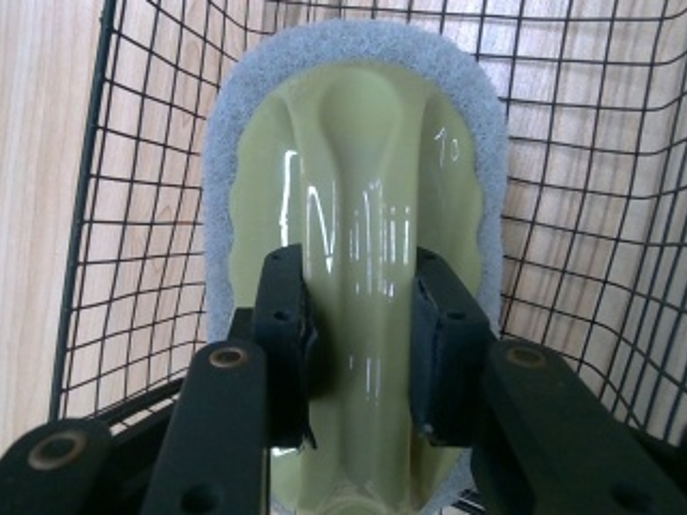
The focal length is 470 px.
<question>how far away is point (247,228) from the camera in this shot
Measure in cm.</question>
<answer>10 centimeters</answer>
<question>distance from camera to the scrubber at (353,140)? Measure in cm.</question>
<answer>9 centimeters</answer>
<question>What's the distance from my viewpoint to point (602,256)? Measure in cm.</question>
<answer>15 centimeters</answer>
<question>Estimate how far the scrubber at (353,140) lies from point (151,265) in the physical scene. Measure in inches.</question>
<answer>6 inches</answer>
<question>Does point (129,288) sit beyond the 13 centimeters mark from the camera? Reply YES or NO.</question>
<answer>YES</answer>
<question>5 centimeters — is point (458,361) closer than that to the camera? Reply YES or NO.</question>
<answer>NO</answer>
